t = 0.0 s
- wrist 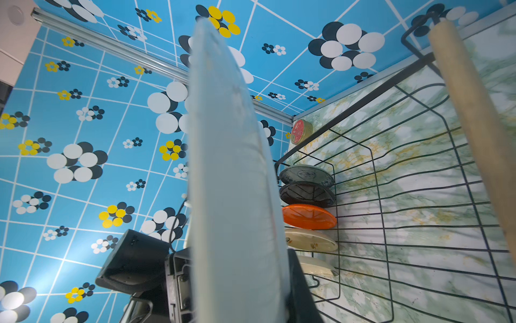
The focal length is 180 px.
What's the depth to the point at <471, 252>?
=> Looks like 24.7 centimeters.
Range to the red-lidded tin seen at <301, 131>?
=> Close to 67.9 centimeters.
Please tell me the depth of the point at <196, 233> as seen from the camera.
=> I'd estimate 6.5 centimeters.
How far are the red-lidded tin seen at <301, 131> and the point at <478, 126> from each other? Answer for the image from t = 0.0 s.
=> About 56.0 centimeters.
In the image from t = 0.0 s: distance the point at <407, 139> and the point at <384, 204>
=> About 12.9 centimeters apart.
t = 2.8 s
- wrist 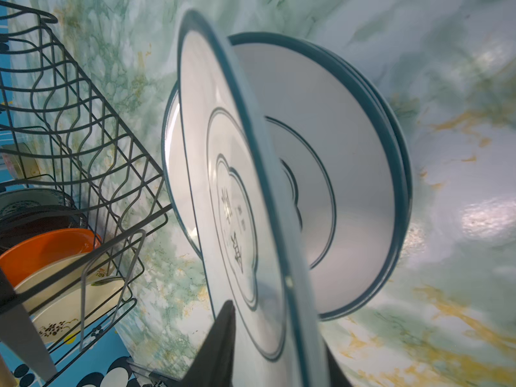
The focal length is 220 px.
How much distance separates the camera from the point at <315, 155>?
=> 11.7 centimeters, roughly.
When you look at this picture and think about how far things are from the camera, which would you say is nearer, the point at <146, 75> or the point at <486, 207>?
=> The point at <486, 207> is nearer the lens.
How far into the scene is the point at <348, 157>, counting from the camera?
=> Roughly 10.3 centimeters.
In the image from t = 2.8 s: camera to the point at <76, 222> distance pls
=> 43.9 centimeters, roughly.
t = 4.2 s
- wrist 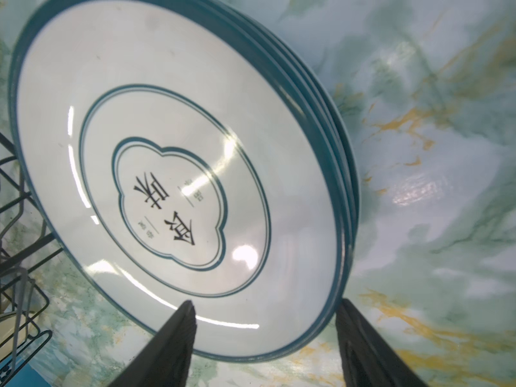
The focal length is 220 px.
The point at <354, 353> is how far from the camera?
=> Its depth is about 8.2 centimeters.
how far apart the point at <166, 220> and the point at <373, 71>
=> The distance is about 12.1 centimeters.
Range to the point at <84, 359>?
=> The point at <84, 359> sits about 39.3 centimeters away.
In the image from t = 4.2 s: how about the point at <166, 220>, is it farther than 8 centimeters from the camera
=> yes
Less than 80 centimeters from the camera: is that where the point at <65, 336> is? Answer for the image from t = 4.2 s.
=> yes
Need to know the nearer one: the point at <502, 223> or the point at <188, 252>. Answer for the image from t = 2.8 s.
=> The point at <502, 223> is nearer.
